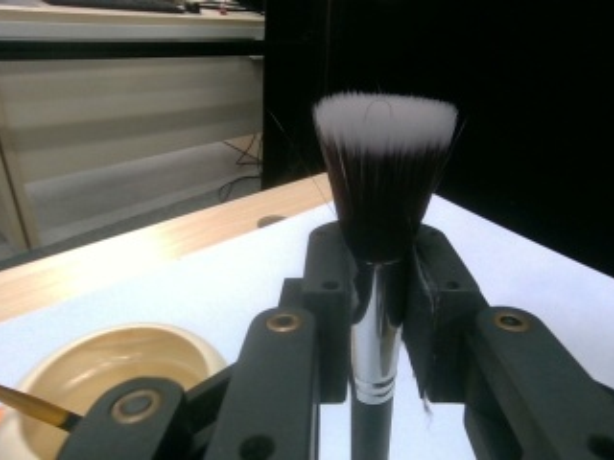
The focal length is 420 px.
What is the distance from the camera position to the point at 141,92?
1503 millimetres

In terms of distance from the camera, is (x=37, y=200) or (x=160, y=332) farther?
(x=37, y=200)

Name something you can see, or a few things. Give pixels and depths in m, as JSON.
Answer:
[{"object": "makeup brush", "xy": [384, 192], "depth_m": 0.072}]

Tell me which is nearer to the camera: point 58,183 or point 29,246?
point 29,246

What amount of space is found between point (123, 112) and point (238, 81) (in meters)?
0.510

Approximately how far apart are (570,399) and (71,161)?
5.344 feet

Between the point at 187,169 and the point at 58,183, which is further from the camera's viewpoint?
the point at 187,169

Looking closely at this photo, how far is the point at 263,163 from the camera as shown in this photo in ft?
5.102

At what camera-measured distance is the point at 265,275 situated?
1.433ft

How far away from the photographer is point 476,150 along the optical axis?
1.098 metres

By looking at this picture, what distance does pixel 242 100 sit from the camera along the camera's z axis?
1.848 metres

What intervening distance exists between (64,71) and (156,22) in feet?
1.061

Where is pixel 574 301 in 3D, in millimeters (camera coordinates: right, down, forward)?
(305, 82, 453)

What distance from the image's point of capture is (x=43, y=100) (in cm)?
129.8

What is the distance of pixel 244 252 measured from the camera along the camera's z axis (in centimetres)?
46.7

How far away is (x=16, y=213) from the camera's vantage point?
54.09 inches

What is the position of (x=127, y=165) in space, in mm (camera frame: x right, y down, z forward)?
(-749, -270, 1793)

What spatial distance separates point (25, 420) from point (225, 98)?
5.686 ft
